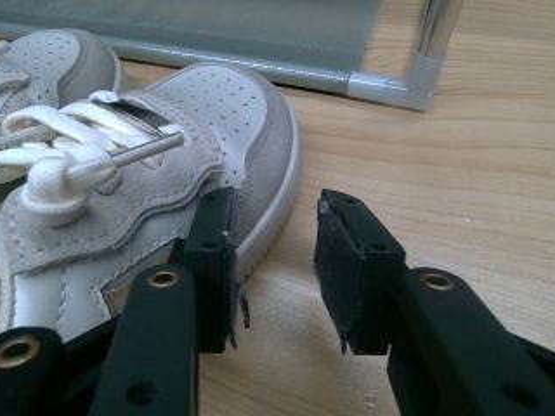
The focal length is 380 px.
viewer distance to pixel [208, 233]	3 in.
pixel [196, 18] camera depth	9 in.
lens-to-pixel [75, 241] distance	3 in.
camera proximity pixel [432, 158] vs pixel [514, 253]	Pixel [514, 253].
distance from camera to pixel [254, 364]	4 in.
